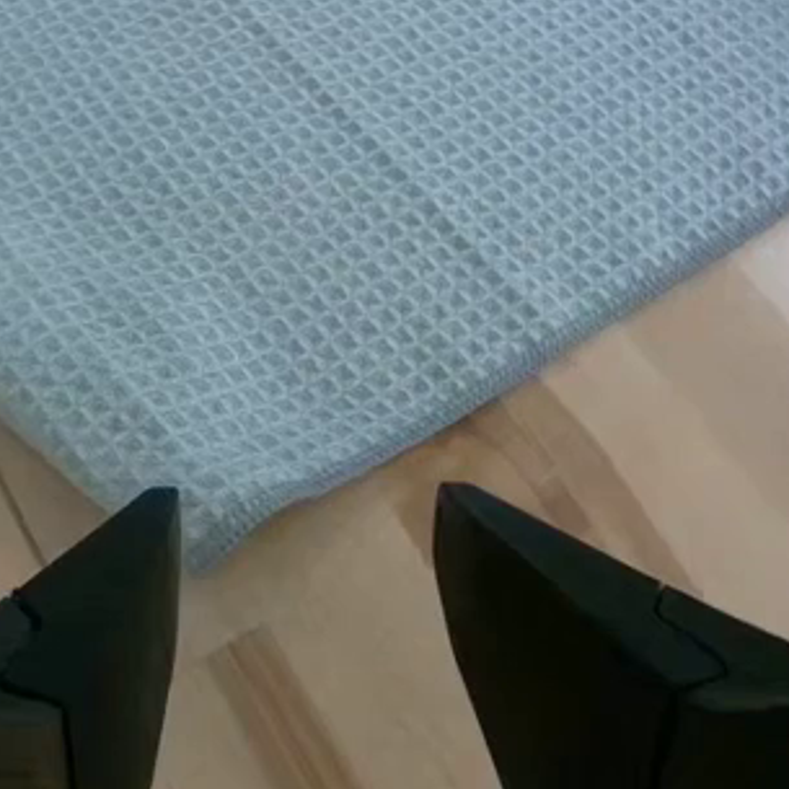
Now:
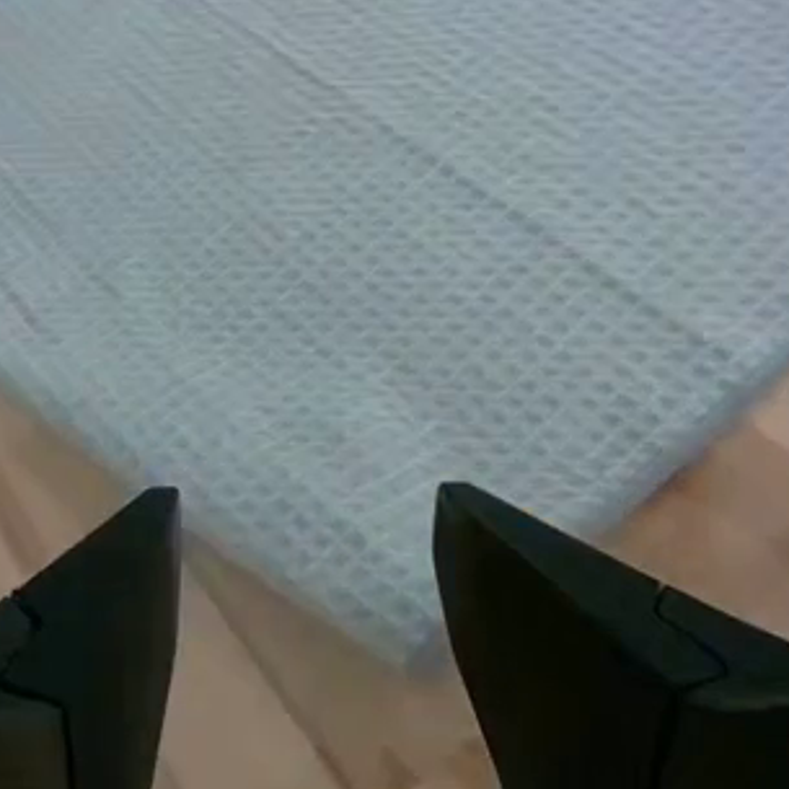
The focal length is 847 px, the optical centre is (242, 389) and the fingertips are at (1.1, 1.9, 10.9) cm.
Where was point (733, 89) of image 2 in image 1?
[588, 67]
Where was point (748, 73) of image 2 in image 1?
[604, 56]
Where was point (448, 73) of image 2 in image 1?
out of view
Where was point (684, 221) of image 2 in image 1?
[522, 181]
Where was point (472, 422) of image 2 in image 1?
[291, 335]
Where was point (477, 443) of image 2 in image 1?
[291, 356]
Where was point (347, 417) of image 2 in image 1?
[167, 309]
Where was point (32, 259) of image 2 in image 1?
out of view
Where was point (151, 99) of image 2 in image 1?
out of view
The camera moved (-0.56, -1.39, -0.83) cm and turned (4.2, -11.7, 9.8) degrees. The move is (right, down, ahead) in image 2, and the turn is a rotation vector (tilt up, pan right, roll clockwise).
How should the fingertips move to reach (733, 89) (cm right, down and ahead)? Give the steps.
Match in image 1: (588, 67)
Lens distortion: small
Without the rotation = (588, 67) rotated by (-4.2, 11.7, -9.8) degrees = (734, 34)
Disparity in y = 34 − 89 = -55 px
Pixels from centre = 34 − 389 = -355 px
Depth = (focal length × move down − pixels from centre × move ahead) / disparity = (847 × (-1.39) − (-355) × (-0.83)) / (-55) = (-1177.33 − 294.65) / (-55) = -1471.98 / (-55) = 26.8 cm
Right of the camera ≈ 15.7 cm
Down from the camera ≈ -9.7 cm
From the fingertips = (right, down, depth) − fingertips = (15.7, -9.7, 26.8) − (1.1, 1.9, 10.9) = (14.6, -11.6, 15.9) cm
If I closed now, would that point be between the fingertips? no
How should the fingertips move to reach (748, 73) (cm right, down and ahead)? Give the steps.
Match in image 1: (604, 56)
Lens distortion: small
Without the rotation = (604, 56) rotated by (-4.2, 11.7, -9.8) degrees = (750, 18)
Disparity in y = 18 − 73 = -55 px
Pixels from centre = 18 − 389 = -371 px
Depth = (focal length × move down − pixels from centre × move ahead) / disparity = (847 × (-1.39) − (-371) × (-0.83)) / (-55) = (-1177.33 − 307.93) / (-55) = -1485.26 / (-55) = 27.0 cm
Right of the camera ≈ 16.3 cm
Down from the camera ≈ -10.2 cm
From the fingertips = (right, down, depth) − fingertips = (16.3, -10.2, 27.0) − (1.1, 1.9, 10.9) = (15.2, -12.1, 16.1) cm
If I closed now, would that point be between the fingertips? no
